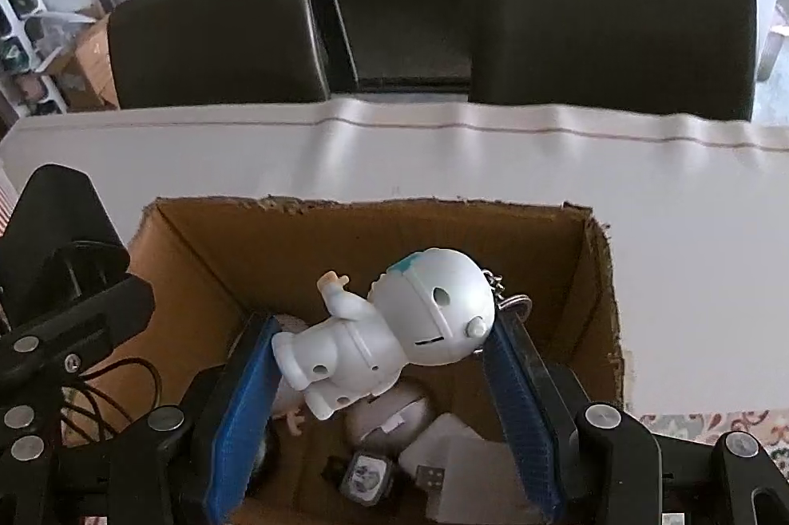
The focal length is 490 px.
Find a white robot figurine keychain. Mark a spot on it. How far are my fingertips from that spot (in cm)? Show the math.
Where the fingertips would meet: pixel (385, 332), depth ≈ 12.9 cm
White robot figurine keychain: pixel (429, 311), depth ≈ 10.0 cm
Forward = object depth - fingertip depth = 10.0 - 12.9 = -2.9 cm
Right of the fingertips ≈ 0.9 cm
Down from the fingertips ≈ -1.3 cm
Straight-line distance = √(forward² + right² + down²) = √((-2.9)² + 0.9² + (-1.3)²) = 3.3 cm
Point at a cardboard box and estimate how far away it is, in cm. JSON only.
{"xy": [216, 261], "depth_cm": 29.8}
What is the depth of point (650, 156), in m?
0.402
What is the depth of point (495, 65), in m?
0.616
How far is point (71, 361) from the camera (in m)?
0.101
